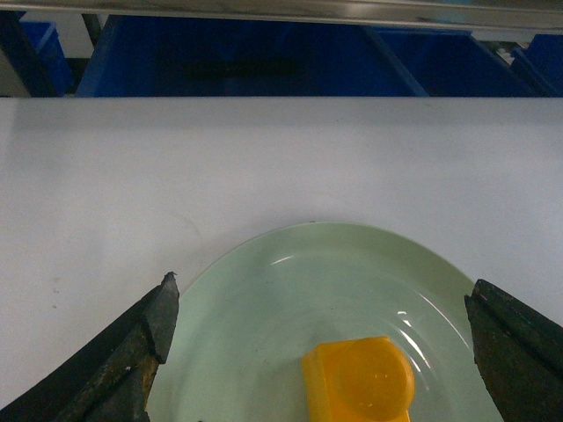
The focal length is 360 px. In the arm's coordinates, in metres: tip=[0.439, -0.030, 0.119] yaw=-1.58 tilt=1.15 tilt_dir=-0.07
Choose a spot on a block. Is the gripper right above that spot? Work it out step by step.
Block: at (361, 383)
Where the gripper would land: (290, 366)
Error right in the picture ≈ 0.016 m
Error up in the picture ≈ -0.017 m
Picture right, in the arm's axes = (cos(yaw), sin(yaw)) = (cos(-1.58), sin(-1.58)) = (-0.009, -1.000)
Picture up, in the arm's axes = (-sin(yaw), cos(yaw)) = (1.000, -0.009)
Move = error right × picture right + error up × picture up = 0.016 × (-0.009, -1.000) + (-0.017) × (1.000, -0.009) = (-0.017, -0.016) m
Target = tip + move = (0.439, -0.030) + (-0.017, -0.016) = (0.422, -0.046) m
Distance to move = √((-0.017)² + (-0.016)²) = 0.023 m
Lined up (within 0.02 m)? 0.023 ≥ 0.02, so no
